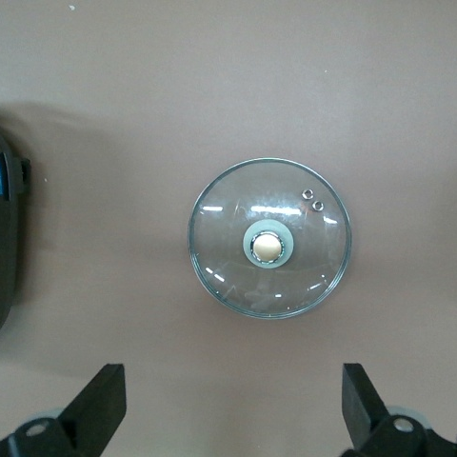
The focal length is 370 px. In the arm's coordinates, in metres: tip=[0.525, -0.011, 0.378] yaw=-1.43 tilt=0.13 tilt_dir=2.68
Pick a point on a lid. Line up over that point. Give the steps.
Lid: at (270, 238)
Where the gripper would land: (270, 224)
Offset right in the picture ≈ 0.001 m
Offset up in the picture ≈ -0.019 m
Picture right, in the arm's axes = (cos(yaw), sin(yaw)) = (cos(-1.43), sin(-1.43)) = (0.140, -0.990)
Picture up, in the arm's axes = (-sin(yaw), cos(yaw)) = (0.990, 0.140)
Move = offset right × picture right + offset up × picture up = 0.001 × (0.140, -0.990) + (-0.019) × (0.990, 0.140) = (-0.019, -0.004) m
New position = tip + move = (0.525, -0.011) + (-0.019, -0.004) = (0.506, -0.015) m
Distance to move = √((-0.019)² + (-0.004)²) = 0.019 m
Lined up before moving (within 0.02 m)? 0.019 < 0.02, so yes
